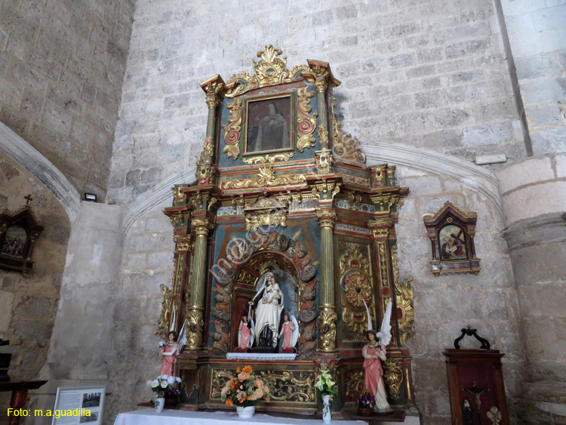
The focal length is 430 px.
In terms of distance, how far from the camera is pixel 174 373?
17.2 ft

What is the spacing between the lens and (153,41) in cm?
818

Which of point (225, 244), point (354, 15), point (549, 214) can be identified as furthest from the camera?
point (354, 15)

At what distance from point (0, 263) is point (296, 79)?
14.8 ft

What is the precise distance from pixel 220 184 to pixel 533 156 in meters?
3.84

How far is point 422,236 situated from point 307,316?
1810 mm

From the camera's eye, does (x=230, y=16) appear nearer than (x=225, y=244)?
No

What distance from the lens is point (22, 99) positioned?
602 centimetres

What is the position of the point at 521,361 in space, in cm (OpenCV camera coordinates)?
(261, 164, 474)

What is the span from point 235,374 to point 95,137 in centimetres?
459

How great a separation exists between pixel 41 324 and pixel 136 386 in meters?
1.53

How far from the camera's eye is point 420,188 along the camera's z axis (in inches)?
226

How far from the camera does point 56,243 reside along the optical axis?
6191 mm

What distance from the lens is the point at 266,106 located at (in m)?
6.23

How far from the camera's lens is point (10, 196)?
560 cm

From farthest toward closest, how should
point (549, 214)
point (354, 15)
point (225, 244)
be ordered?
point (354, 15) > point (225, 244) > point (549, 214)

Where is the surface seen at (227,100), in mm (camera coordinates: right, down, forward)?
(-827, -1676, 6438)

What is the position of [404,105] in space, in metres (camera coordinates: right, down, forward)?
(1.77, -1.57, 6.31)

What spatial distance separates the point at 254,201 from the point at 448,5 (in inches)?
167

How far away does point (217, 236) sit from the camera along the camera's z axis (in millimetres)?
5656

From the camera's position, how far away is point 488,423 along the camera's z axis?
4406 millimetres

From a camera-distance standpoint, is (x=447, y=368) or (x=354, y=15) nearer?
(x=447, y=368)

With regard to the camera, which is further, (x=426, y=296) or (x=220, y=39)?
(x=220, y=39)
